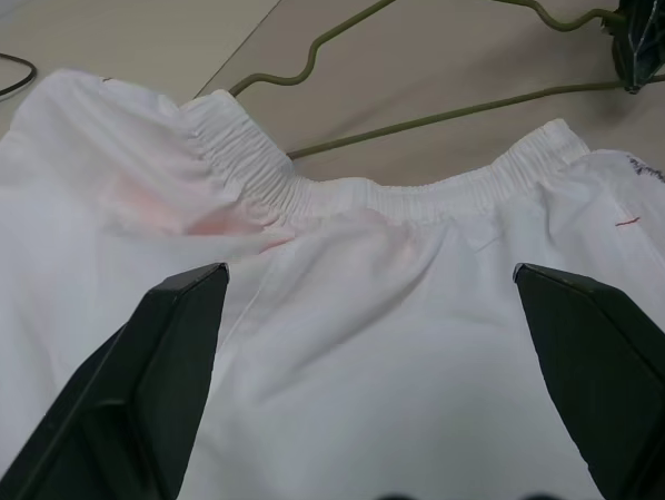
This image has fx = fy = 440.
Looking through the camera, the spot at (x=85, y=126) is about 22.2 cm away.
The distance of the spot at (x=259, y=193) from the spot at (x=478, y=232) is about 11.8 cm.
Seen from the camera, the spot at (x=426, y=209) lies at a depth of 23.5 cm.
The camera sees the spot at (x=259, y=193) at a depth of 24.2 cm.
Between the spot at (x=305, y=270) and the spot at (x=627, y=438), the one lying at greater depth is the spot at (x=305, y=270).
